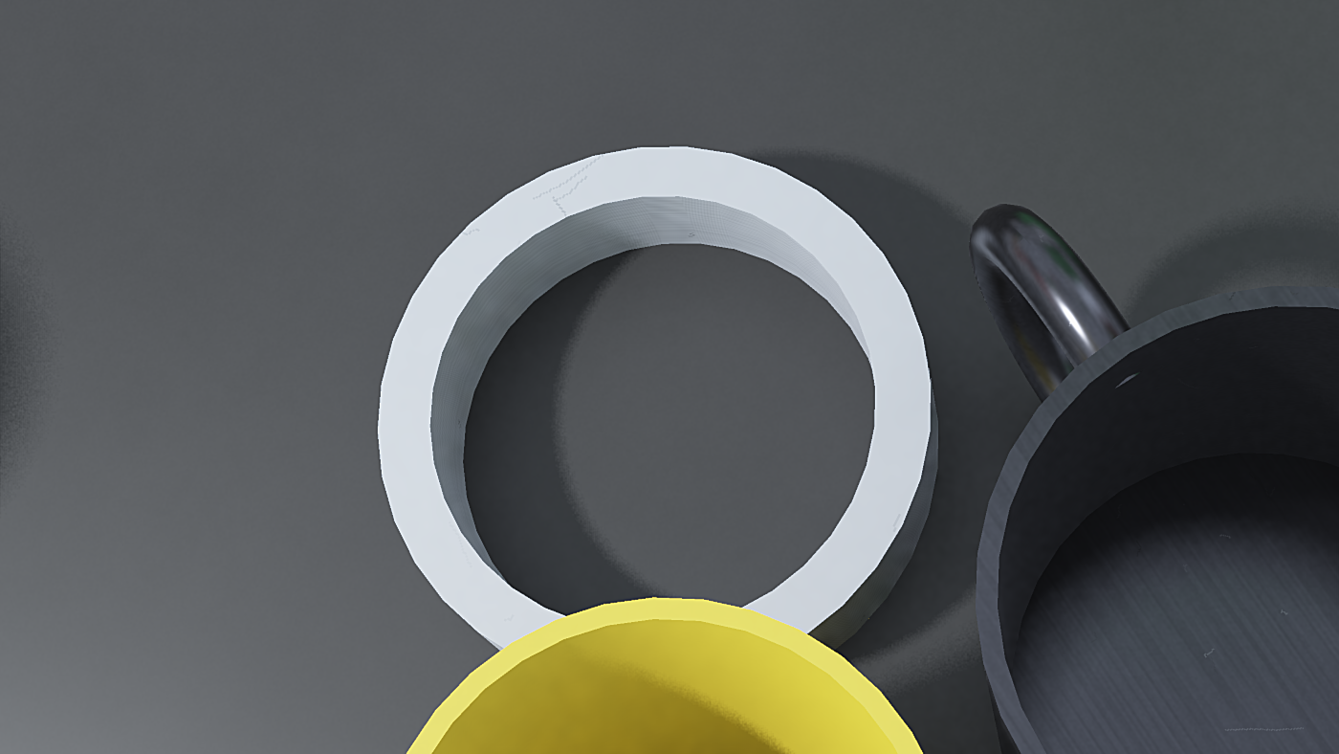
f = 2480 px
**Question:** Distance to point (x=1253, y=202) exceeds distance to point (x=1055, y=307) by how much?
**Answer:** about 75 mm

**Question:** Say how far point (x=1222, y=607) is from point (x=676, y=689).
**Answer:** about 101 mm

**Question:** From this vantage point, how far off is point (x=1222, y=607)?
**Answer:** about 413 mm

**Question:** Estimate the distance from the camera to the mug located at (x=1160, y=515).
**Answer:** about 419 mm

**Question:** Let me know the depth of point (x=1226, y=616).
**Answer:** about 413 mm

